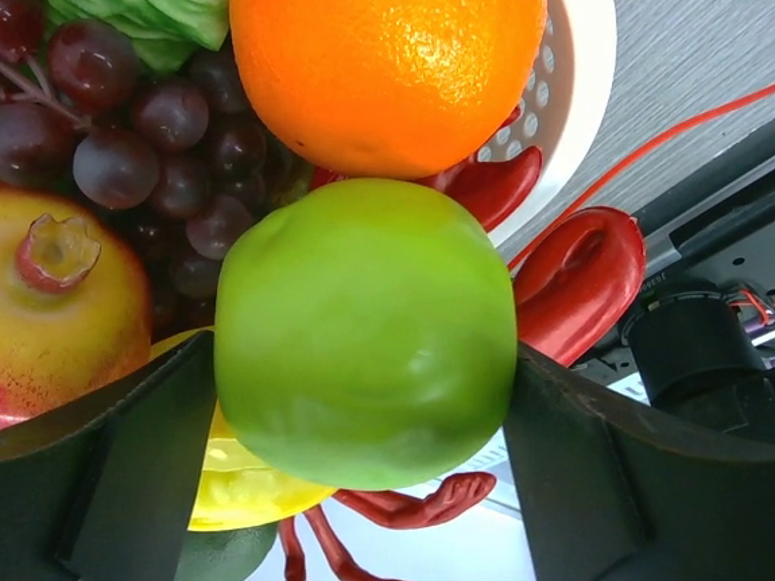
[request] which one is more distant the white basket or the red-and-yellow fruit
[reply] The white basket.
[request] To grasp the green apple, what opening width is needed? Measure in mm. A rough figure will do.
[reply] 68 mm, roughly.
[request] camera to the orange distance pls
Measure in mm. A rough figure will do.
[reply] Around 107 mm.
